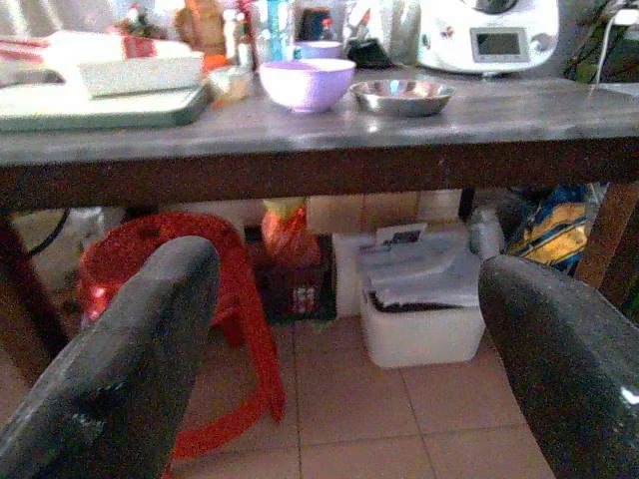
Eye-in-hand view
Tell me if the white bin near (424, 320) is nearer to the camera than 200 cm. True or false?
true
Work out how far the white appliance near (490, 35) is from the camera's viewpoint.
80.8 cm.
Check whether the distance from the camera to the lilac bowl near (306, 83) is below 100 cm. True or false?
true
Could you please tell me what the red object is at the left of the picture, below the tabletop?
A red plastic stool
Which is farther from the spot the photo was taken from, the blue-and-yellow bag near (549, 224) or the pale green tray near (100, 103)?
The blue-and-yellow bag sits farther back.
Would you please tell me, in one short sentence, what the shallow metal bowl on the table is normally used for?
It is normally used for holding food or ingredients.
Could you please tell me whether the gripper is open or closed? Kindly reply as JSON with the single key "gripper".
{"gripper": "open"}
